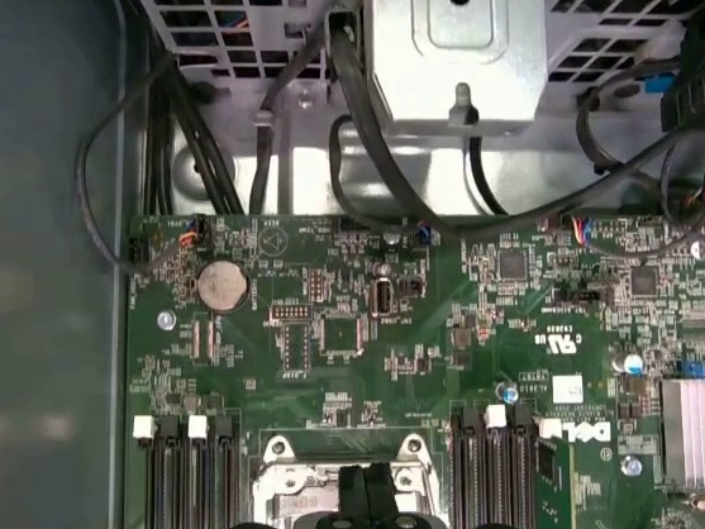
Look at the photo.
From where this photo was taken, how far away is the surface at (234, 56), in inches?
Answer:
about 8 inches
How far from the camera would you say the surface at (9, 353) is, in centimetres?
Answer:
about 13 centimetres
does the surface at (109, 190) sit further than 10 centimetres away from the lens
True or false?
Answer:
true
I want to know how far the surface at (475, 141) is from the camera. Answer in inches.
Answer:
about 9 inches
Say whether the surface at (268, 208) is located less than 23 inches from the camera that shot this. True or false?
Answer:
true
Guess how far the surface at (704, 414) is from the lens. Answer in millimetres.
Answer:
about 207 millimetres
